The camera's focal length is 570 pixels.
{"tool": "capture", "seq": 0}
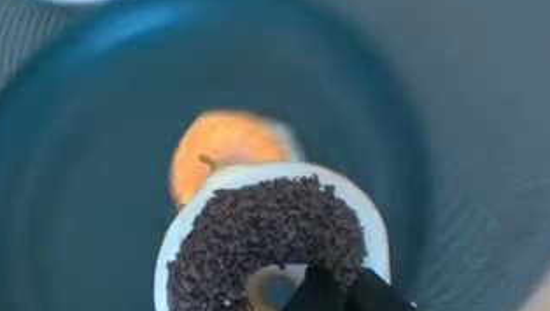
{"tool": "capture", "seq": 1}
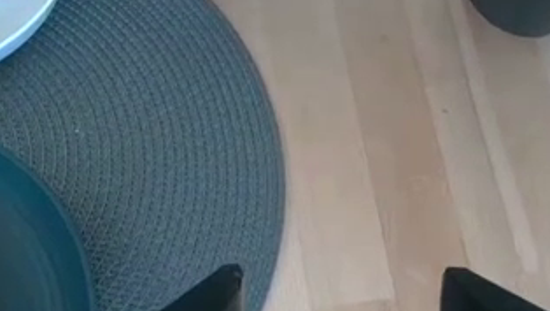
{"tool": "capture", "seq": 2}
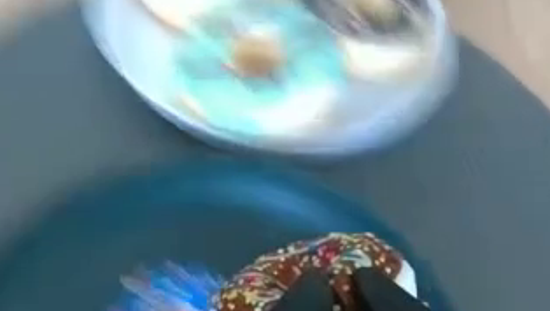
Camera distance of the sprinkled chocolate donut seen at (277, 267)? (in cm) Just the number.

12.4

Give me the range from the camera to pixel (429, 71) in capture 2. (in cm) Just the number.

30.1

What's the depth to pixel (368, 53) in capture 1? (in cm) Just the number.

35.9

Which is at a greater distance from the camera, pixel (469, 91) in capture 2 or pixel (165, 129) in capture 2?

pixel (469, 91) in capture 2

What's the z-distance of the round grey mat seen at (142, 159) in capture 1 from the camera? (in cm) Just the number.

29.7

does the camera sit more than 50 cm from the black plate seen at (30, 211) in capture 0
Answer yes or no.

no

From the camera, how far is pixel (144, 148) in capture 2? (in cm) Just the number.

26.9

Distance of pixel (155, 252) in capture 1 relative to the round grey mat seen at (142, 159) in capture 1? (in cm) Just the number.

5.0

